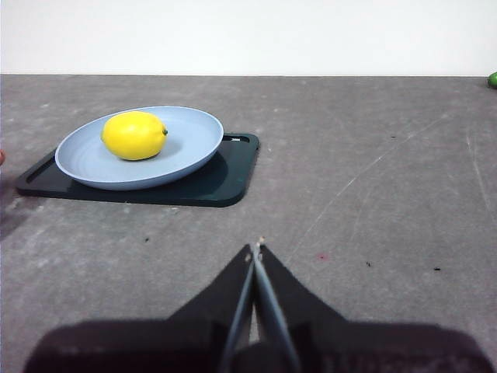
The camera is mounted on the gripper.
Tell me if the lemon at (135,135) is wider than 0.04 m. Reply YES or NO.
YES

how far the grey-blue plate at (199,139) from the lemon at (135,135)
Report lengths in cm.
8.7 cm

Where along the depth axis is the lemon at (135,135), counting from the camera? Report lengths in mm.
398 mm

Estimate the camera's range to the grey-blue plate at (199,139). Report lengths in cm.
45.8 cm

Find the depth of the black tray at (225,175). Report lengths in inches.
15.9 in

